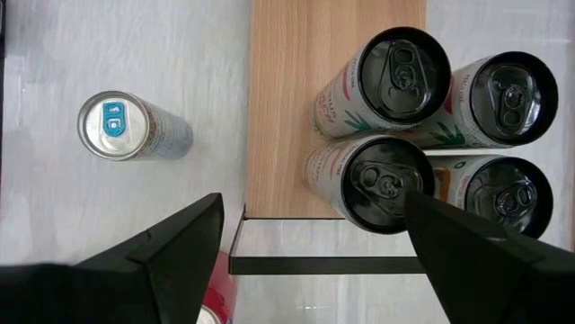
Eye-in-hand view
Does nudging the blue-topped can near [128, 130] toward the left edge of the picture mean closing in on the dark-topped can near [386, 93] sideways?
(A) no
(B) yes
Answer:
(A)
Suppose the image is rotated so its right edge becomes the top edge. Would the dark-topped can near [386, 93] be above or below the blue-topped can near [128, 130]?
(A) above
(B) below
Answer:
(A)
